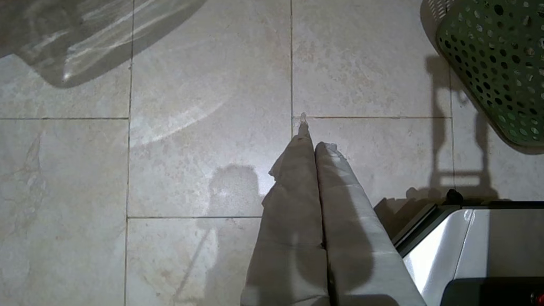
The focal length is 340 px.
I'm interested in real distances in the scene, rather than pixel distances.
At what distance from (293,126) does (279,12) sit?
24.4cm

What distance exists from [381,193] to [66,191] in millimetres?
635

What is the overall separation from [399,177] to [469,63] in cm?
25.0

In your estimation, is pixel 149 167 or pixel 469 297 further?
pixel 149 167

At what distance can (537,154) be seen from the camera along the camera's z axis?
681 millimetres

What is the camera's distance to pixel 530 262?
1.379 ft

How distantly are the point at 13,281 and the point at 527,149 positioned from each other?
3.520ft

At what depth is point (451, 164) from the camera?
680mm

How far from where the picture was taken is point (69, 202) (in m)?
0.685

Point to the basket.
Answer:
[534, 68]

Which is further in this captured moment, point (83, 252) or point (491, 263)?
point (83, 252)

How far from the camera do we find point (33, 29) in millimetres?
726

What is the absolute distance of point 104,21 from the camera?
0.725 m

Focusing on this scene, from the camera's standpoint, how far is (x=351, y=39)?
0.713 metres

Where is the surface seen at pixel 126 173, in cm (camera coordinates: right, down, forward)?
(-29.5, 4.2, 68.9)

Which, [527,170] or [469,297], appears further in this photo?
[527,170]

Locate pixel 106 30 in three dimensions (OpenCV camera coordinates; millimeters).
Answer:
(-346, -256, 723)

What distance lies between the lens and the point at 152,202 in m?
0.682
